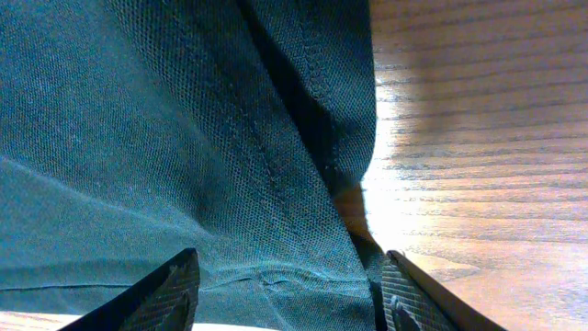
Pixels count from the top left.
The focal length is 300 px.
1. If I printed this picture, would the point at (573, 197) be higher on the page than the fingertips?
Yes.
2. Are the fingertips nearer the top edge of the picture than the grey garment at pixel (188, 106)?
No.
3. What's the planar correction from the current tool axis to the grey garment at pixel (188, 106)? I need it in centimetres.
Left: 3.0 centimetres, up: 5.0 centimetres.
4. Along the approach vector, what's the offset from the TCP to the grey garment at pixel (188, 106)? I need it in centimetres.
1.6 centimetres.
